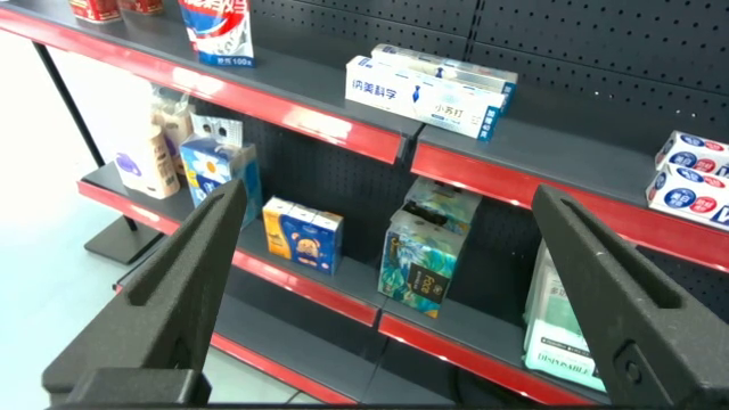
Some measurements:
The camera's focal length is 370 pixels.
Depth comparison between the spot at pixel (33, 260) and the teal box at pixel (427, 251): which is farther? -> spot at pixel (33, 260)
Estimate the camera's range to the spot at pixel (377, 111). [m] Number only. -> 0.54
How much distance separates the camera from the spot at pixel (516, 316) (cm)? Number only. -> 79
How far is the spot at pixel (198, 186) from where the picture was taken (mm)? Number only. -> 831
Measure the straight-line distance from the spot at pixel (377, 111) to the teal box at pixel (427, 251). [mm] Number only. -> 258
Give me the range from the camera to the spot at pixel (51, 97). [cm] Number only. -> 192
